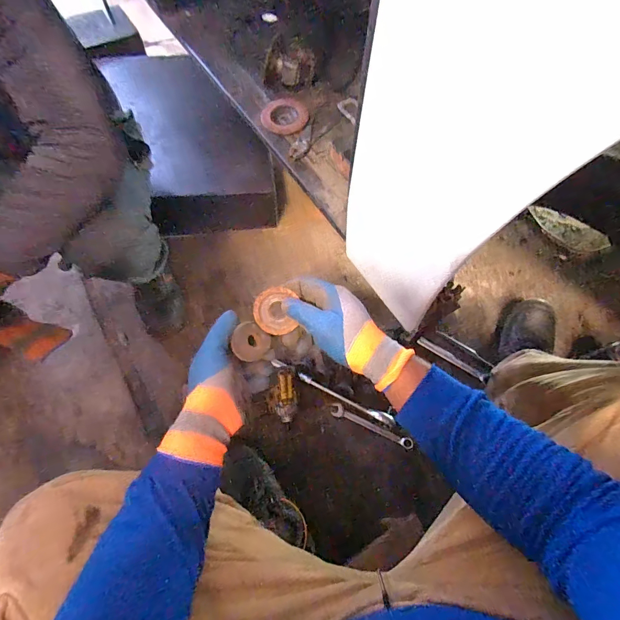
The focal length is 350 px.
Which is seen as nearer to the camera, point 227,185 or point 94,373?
point 94,373

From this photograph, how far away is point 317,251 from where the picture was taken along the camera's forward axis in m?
0.987

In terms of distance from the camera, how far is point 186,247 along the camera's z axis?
2.929 feet

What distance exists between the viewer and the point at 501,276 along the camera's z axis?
3.189 ft

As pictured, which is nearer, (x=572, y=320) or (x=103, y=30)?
(x=572, y=320)

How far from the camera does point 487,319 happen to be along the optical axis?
0.907m

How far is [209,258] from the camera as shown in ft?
3.042

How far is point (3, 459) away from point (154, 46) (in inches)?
57.05

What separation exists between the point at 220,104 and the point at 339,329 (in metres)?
0.886

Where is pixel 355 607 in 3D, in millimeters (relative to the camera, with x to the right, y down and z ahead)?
(47, 311, 369)

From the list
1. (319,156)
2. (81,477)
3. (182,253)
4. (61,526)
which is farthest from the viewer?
(182,253)

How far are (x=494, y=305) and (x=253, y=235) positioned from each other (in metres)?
0.669

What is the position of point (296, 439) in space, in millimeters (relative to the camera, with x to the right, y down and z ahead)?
(-30, 289, 786)

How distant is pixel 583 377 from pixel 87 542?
583 mm

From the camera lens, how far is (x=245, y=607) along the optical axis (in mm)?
361

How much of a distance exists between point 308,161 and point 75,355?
0.676 meters

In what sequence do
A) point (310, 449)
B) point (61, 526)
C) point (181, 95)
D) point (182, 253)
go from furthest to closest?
point (181, 95), point (182, 253), point (310, 449), point (61, 526)

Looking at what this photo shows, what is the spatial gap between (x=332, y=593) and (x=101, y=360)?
0.695 metres

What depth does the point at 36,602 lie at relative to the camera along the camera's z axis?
0.305 meters

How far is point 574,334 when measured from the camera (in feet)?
2.919

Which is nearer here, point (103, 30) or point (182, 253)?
point (182, 253)

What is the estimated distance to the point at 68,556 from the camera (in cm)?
31.7

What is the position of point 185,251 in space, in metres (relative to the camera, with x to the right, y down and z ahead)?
(-0.316, -0.148, 0.892)
